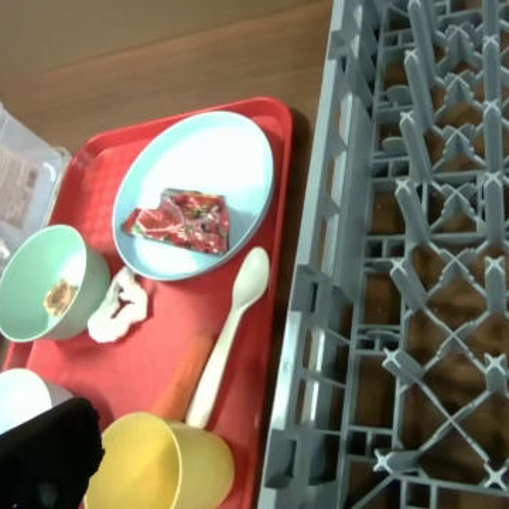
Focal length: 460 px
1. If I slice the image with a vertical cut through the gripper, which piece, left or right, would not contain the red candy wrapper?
right
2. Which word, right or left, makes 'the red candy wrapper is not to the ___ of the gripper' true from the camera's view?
right
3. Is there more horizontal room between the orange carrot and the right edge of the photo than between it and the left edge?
yes
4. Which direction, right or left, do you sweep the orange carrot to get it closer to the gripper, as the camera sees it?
right
